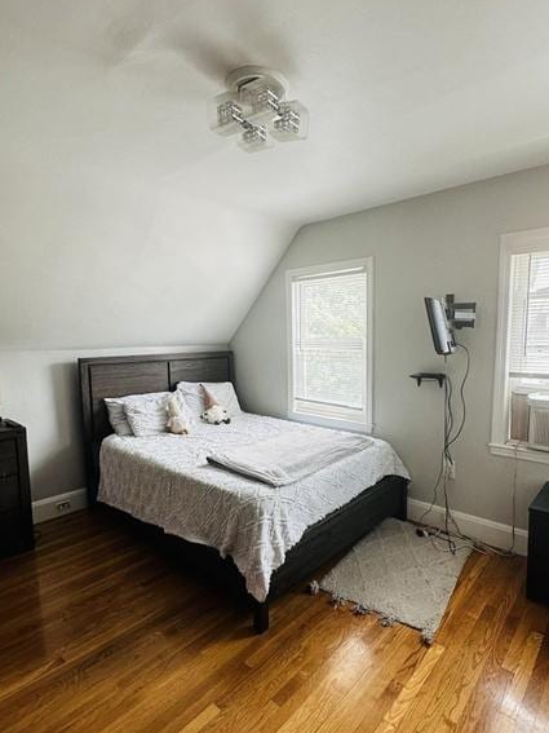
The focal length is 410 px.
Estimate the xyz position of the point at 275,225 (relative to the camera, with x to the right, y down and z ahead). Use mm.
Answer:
(27, -1190, 3532)

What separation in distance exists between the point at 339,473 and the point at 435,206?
6.51 feet

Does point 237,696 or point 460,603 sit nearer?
point 237,696

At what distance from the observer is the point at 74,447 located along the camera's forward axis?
11.6 feet

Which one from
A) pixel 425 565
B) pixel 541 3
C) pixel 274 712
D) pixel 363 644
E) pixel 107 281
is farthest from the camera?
pixel 107 281

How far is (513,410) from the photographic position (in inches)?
103

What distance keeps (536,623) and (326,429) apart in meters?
1.85

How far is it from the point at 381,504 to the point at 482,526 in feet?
2.29

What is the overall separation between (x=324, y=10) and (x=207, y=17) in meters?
0.37

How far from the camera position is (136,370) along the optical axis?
148 inches

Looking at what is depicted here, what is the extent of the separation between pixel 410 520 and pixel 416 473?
369mm

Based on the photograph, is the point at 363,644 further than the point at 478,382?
No

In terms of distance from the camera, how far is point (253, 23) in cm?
137

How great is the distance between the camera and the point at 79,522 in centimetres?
331

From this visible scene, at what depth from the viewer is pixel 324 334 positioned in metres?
3.70

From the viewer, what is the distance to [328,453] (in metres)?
2.70

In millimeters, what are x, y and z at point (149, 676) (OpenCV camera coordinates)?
(-537, 1349, 1769)

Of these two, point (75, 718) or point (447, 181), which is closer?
point (75, 718)

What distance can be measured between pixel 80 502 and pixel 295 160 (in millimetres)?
3154

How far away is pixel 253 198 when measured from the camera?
2.95 m

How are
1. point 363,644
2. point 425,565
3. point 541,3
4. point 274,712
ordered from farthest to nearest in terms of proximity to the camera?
point 425,565, point 363,644, point 274,712, point 541,3

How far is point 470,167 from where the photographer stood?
246 cm

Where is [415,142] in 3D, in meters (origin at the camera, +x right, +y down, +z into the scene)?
(0.76, -1.18, 2.17)
